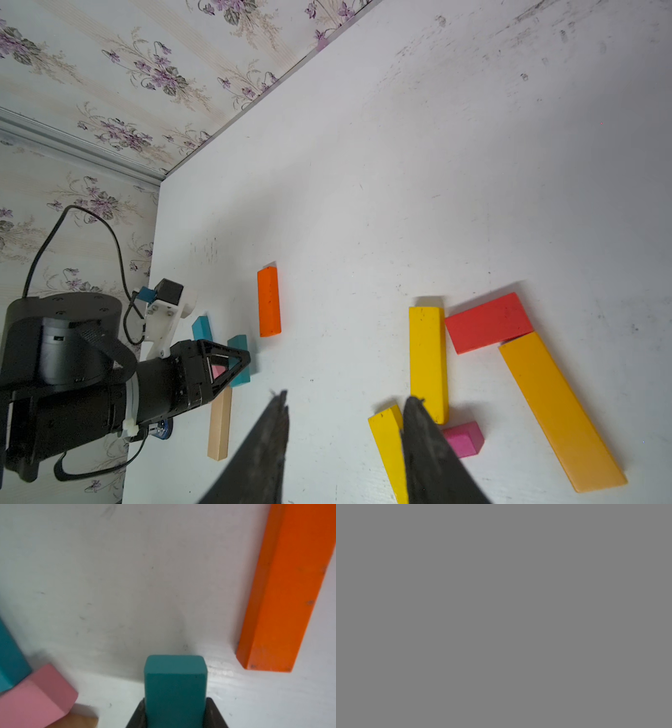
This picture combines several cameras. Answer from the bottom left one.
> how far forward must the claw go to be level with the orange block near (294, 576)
~1.6 cm
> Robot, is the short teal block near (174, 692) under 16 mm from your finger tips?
no
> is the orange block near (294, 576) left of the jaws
no
